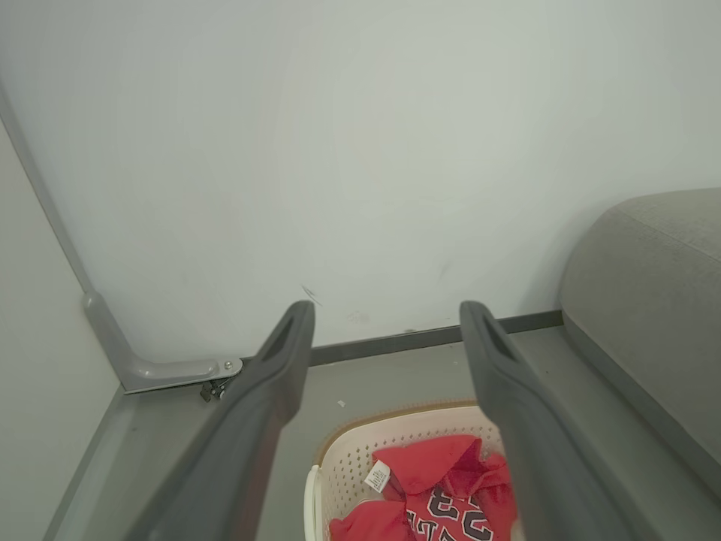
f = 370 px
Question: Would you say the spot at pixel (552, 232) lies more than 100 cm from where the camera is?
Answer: nope

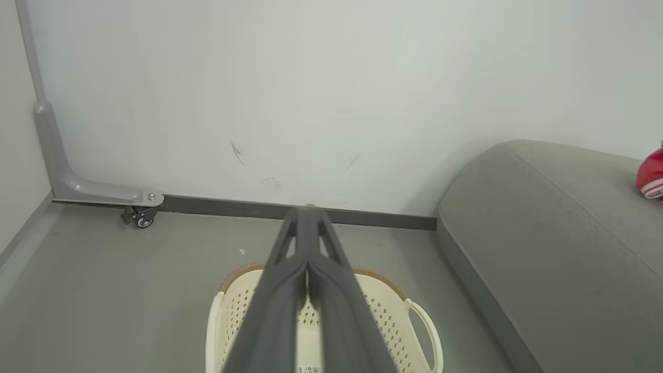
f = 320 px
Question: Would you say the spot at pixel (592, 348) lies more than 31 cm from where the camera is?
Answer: yep

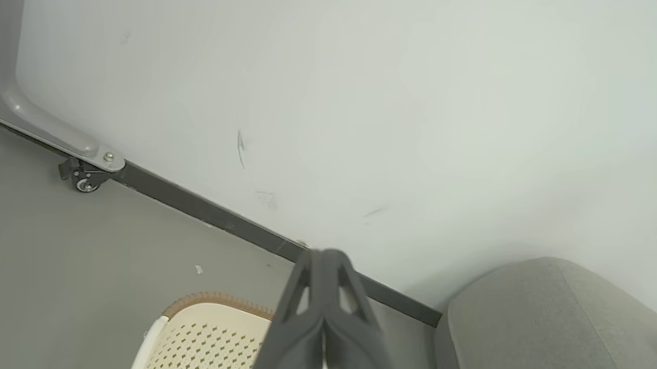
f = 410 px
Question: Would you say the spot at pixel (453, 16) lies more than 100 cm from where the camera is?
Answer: nope

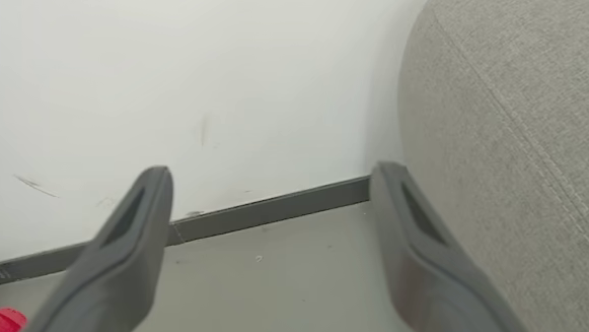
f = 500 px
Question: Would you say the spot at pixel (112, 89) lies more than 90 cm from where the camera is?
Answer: nope

